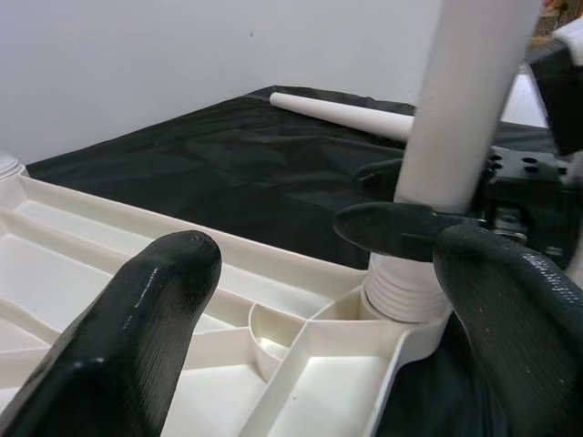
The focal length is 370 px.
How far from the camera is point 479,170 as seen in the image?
0.531 ft

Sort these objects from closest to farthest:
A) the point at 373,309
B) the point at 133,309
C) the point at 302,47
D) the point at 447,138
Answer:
1. the point at 133,309
2. the point at 447,138
3. the point at 373,309
4. the point at 302,47

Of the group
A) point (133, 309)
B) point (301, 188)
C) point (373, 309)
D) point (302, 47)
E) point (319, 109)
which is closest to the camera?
point (133, 309)

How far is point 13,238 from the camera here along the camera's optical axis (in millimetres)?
340

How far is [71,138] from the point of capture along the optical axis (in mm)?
523

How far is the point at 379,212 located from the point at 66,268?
0.874 ft

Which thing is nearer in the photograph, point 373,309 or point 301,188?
point 373,309

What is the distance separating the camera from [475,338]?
84 millimetres

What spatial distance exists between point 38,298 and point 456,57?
1.026 feet

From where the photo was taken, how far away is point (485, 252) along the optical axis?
3.14 inches

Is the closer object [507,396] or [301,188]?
[507,396]

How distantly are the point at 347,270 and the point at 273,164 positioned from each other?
10.30 inches

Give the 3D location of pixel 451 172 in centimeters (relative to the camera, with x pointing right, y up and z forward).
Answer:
(6.8, 1.9, 15.9)

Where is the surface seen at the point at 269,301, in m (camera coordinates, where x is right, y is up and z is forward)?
(-0.017, -0.058, 0.250)

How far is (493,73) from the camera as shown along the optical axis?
0.14 meters

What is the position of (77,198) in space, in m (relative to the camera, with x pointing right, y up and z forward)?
(-0.202, 0.018, 0.342)

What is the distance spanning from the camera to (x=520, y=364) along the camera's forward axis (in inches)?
2.67

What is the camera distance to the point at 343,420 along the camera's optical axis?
181 millimetres

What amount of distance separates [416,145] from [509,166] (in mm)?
45

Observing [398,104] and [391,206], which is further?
[398,104]

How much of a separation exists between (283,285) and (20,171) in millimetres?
339

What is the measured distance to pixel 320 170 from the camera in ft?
1.49

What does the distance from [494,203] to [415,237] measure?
0.04 m
